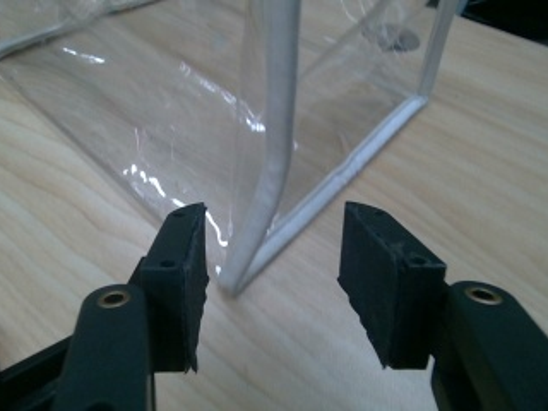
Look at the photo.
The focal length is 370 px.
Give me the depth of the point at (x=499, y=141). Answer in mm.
257 millimeters
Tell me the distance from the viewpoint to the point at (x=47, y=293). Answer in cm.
15.3 centimeters
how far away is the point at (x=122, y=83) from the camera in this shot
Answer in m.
0.248 meters
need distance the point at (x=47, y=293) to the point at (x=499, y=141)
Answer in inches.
11.0 inches
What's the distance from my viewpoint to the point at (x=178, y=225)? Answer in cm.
8.9 centimeters
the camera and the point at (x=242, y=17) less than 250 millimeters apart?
no
